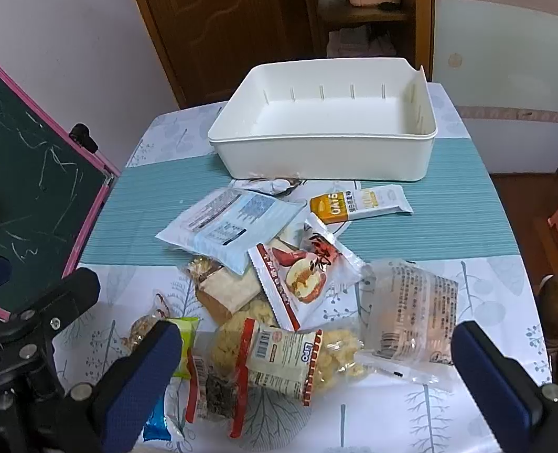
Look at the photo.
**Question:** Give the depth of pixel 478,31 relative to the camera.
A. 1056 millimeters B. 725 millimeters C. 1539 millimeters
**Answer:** B

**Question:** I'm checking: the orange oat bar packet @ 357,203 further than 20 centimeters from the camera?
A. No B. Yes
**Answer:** B

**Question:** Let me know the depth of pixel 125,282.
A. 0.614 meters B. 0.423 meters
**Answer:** B

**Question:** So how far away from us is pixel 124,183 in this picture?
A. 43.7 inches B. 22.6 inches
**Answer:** B

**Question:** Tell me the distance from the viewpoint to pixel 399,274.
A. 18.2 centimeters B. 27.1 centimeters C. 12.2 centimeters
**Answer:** B

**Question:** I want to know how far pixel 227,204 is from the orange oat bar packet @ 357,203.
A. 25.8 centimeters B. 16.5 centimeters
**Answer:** B

